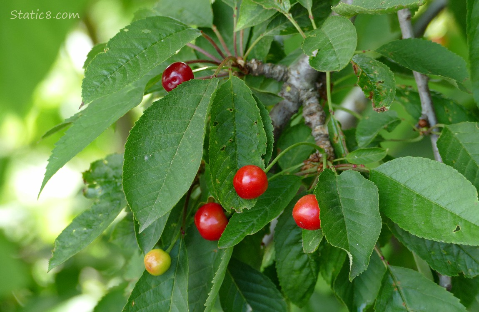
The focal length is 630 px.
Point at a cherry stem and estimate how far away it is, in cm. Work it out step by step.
Position in the image: (288, 149)
Edges: (264, 169), (315, 144)
Size in the image = sqrt((315 - 264)^2 + (169 - 144)^2) = 57 px
True size: about 2.7 cm
Depth = focal length * true size / size in the image = 630 * 2.7 / 57 = 29.8 cm
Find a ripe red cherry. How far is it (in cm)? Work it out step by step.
Position in the image: (210, 221)
Edges: (210, 202), (211, 240)
Size in the image = sqrt((211 - 210)^2 + (240 - 202)^2) = 38 px
True size: about 1.9 cm
Depth = focal length * true size / size in the image = 630 * 1.9 / 38 = 31.5 cm
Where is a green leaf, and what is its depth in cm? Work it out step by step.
Position in the image: (166, 150)
Edges: (140, 231), (196, 80)
Size in the image = sqrt((196 - 140)^2 + (231 - 80)^2) = 161 px
True size: about 7.1 cm
Depth = focal length * true size / size in the image = 630 * 7.1 / 161 = 27.8 cm
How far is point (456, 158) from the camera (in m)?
0.306
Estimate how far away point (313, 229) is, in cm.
27.8
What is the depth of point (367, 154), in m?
0.303
